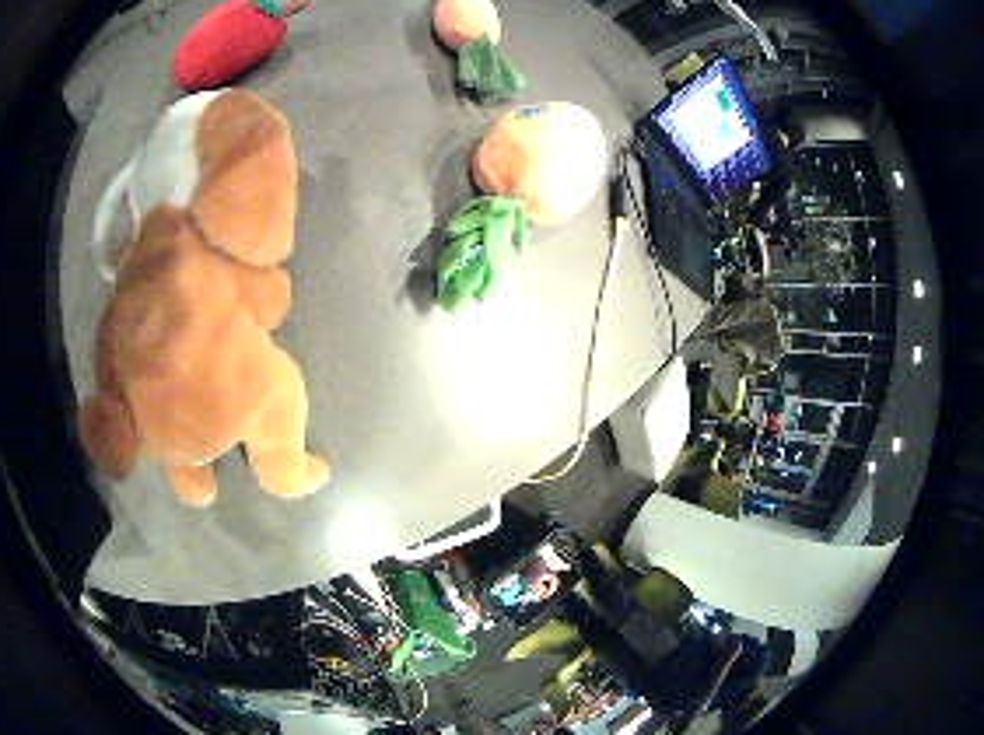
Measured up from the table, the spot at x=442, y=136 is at 0.0 cm.
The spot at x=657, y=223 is 1.6 cm above the table.
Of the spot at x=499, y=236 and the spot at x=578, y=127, the spot at x=578, y=127 is higher.
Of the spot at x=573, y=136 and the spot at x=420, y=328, the spot at x=420, y=328 is lower.
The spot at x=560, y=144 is 7.6 cm above the table.
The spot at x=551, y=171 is 7.0 cm above the table.
